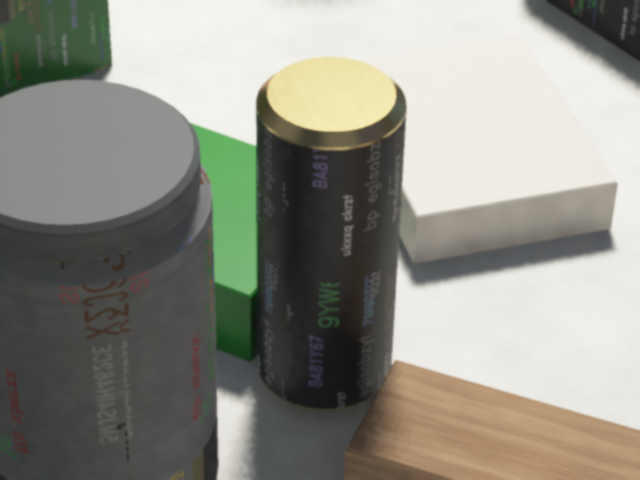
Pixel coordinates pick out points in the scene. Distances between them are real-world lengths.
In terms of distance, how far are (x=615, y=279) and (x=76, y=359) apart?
0.911ft

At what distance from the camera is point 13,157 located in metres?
0.593

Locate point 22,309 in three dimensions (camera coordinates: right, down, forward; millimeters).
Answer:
(-93, 22, 586)

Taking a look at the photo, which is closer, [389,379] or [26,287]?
[26,287]

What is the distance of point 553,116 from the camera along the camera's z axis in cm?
83.0

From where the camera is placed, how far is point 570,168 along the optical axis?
0.801 metres

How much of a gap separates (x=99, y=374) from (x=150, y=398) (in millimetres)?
24

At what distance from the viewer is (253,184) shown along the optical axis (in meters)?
0.774

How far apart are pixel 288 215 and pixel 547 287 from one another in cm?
16.2

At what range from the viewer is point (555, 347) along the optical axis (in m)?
0.754

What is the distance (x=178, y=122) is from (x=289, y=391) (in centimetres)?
14.8

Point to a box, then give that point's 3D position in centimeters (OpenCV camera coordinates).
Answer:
(491, 153), at (7.4, -3.7, 80.8)

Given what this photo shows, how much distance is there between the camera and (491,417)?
2.233 ft

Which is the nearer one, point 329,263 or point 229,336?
point 329,263

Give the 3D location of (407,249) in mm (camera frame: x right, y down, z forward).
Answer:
(37, 4, 797)

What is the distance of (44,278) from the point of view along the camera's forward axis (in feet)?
1.894

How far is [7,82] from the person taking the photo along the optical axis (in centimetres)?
87.0

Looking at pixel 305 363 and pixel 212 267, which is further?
pixel 305 363
